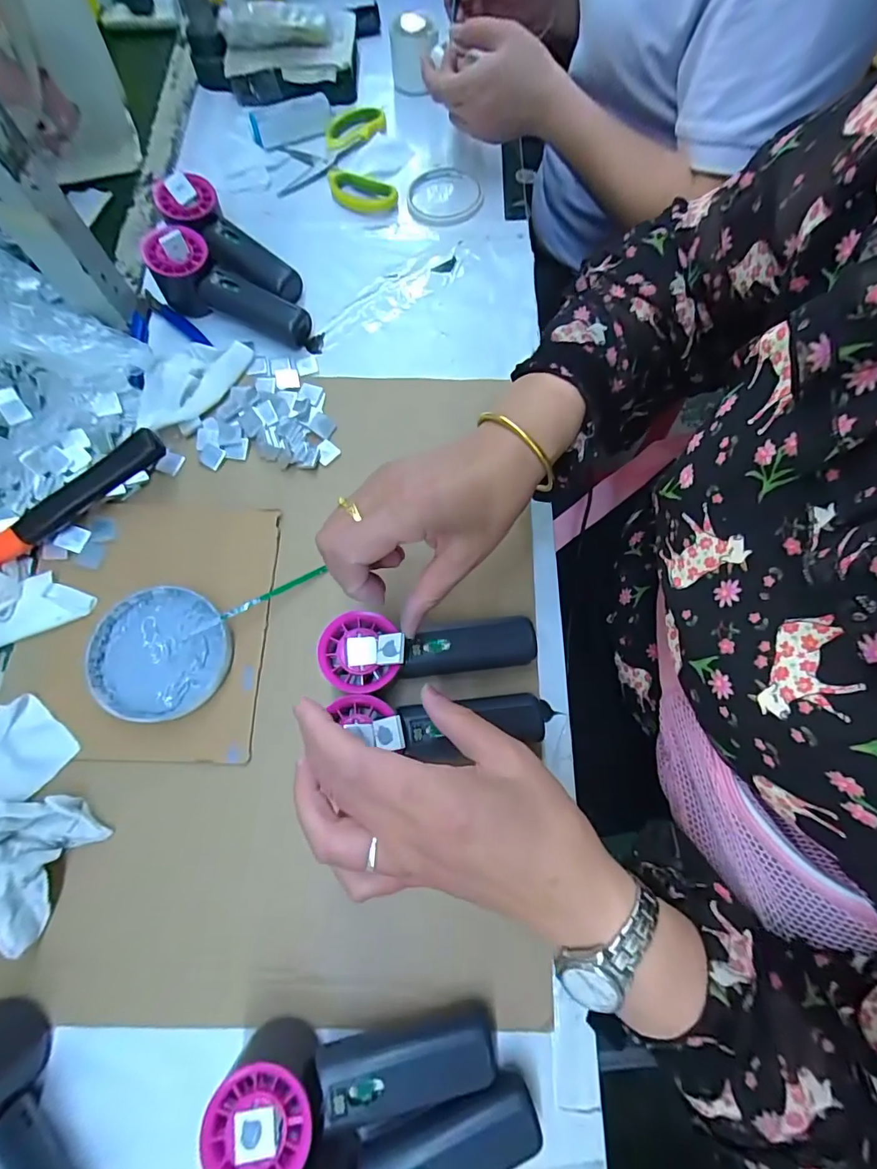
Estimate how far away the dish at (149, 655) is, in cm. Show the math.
Opposite edges: (85, 655), (233, 655)
Real size ≈ 11.3 cm
Size in the image = 233 - 85 = 148 px
Focal length ≈ 470 px
Distance from the camera = focal length * real size / size in the image = 470 * 11.3 / 148 = 35.9 cm
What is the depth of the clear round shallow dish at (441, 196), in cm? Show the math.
Opposite edges: (407, 198), (483, 198)
Real size ≈ 8.5 cm
Size in the image = 483 - 407 = 76 px
Distance from the camera = focal length * real size / size in the image = 470 * 8.5 / 76 = 52.6 cm
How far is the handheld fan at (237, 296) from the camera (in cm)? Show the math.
Opposite edges: (145, 235), (300, 348)
Real size ≈ 18.3 cm
Size in the image = sqrt((300 - 145)^2 + (348 - 235)^2) = 192 px
Distance from the camera = focal length * real size / size in the image = 470 * 18.3 / 192 = 44.8 cm
